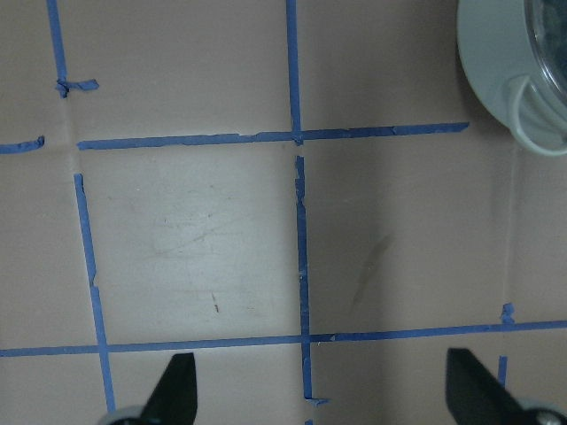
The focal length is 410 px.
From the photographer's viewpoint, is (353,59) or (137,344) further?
(137,344)

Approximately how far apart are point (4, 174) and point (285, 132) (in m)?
0.304

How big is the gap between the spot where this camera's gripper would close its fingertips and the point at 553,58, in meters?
0.300

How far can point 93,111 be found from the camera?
1.396 ft

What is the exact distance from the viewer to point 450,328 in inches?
19.12

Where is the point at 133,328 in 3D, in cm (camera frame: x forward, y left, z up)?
(47.7, 18.0, -13.6)

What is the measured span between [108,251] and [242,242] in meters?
0.150

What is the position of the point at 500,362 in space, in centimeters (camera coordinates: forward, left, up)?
(49.6, -25.8, -18.3)

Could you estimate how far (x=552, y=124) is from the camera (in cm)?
34.1

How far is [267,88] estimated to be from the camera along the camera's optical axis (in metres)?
0.424

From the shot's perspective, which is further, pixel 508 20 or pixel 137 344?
pixel 137 344

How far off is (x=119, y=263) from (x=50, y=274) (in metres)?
0.080

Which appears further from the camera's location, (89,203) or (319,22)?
(89,203)

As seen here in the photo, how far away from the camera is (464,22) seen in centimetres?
39.6

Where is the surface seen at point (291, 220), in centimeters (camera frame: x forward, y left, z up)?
(45.4, -0.5, -1.0)

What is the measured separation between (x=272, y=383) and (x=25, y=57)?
449 millimetres

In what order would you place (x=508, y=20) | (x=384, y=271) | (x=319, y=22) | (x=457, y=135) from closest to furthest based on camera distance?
(x=508, y=20), (x=319, y=22), (x=457, y=135), (x=384, y=271)

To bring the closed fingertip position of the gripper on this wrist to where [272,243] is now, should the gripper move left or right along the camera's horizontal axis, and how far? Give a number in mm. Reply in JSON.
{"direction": "left", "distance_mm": 29}

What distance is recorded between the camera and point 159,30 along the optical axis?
0.410 metres

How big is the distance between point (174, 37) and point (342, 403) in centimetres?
45.8

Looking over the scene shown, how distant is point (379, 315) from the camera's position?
1.575 feet

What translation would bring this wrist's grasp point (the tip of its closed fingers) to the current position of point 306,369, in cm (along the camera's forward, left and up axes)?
(33.2, -1.2, -13.1)

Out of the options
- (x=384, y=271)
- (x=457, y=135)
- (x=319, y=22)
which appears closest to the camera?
(x=319, y=22)

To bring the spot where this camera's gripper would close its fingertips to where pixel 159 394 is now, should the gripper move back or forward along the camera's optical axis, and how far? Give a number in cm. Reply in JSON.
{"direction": "back", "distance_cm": 4.2}

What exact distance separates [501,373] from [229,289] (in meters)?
0.348

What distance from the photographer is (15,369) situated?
485 mm

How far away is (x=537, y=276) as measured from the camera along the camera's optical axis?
0.474 m
